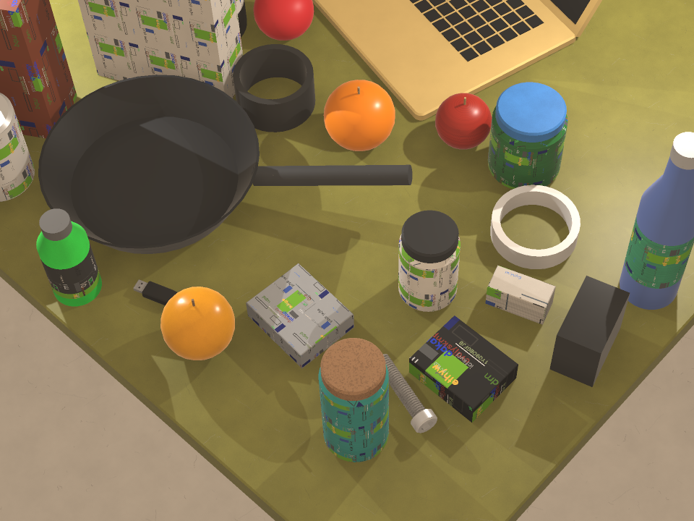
> Q: distance between the jar @ (354, 399) and point (587, 270)? Reply in plain English.
approx 0.35 meters
> How far would I have to move to get from the bolt @ (410, 399) to the bottle @ (68, 259) in a straight line? Reply in plain English.
Around 0.37 meters, point to point.
> Give me the direct distance from point (215, 336) to the block @ (589, 331). Reply in plain English.
Roughly 0.36 meters in a straight line.
